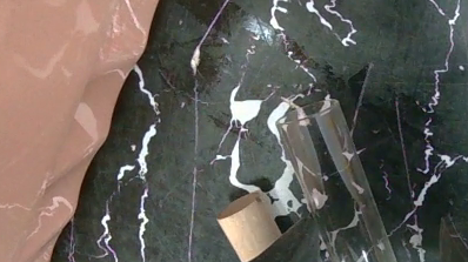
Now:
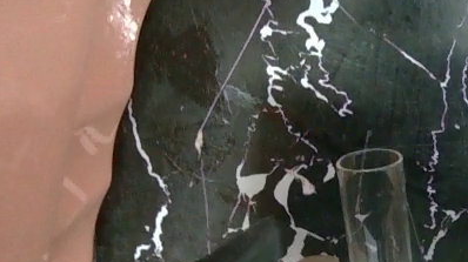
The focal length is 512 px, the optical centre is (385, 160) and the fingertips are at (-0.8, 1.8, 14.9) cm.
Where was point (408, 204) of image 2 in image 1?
[403, 148]
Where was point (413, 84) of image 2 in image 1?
[420, 18]
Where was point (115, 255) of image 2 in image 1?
[98, 174]
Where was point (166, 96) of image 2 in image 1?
[165, 9]
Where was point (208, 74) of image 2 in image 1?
out of view
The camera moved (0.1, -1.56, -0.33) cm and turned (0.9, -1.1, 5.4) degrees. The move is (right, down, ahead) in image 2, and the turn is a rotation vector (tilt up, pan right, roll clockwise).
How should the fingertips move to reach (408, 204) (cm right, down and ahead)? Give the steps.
Same point in image 1: (403, 148)
Lens distortion: small
With the camera's turn undone = (403, 148) rotated by (-0.9, 1.1, -5.4) degrees = (412, 154)
Disparity in y = 154 - 204 = -50 px
Pixels from centre = 154 - 160 = -6 px
Depth = (focal length * move down - pixels from centre * move ahead) / disparity = (512 * (-1.56) - (-6) * (-0.33)) / (-50) = (-798.72 - 1.98) / (-50) = -800.7 / (-50) = 16.0 cm
Right of the camera = (x - centre x) * depth / focal length = (408 - 385) * 16.0 / 512 = 0.7 cm
Down from the camera = (y - centre y) * depth / focal length = (204 - 160) * 16.0 / 512 = 1.4 cm
Offset = (right, down, depth) - fingertips = (0.7, 1.4, 16.0) - (-0.8, 1.8, 14.9) = (1.5, -0.4, 1.1) cm
Would closing now pinch that exact spot? maybe
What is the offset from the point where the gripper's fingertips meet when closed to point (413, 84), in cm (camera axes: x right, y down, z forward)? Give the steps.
Same point in image 1: (420, 18)
Lens distortion: small
With the camera's turn undone = (420, 18) rotated by (-0.9, 1.1, -5.4) degrees = (417, 23)
Disparity in y = 23 - 84 = -61 px
Pixels from centre = 23 - 160 = -137 px
Depth = (focal length * move down - pixels from centre * move ahead) / disparity = (512 * (-1.56) - (-137) * (-0.33)) / (-61) = (-798.72 - 45.21) / (-61) = -843.93 / (-61) = 13.8 cm
Right of the camera = (x - centre x) * depth / focal length = (413 - 385) * 13.8 / 512 = 0.8 cm
Down from the camera = (y - centre y) * depth / focal length = (84 - 160) * 13.8 / 512 = -2.0 cm
Offset = (right, down, depth) - fingertips = (0.8, -2.0, 13.8) - (-0.8, 1.8, 14.9) = (1.6, -3.8, -1.1) cm
Would closing now pinch that exact spot? no
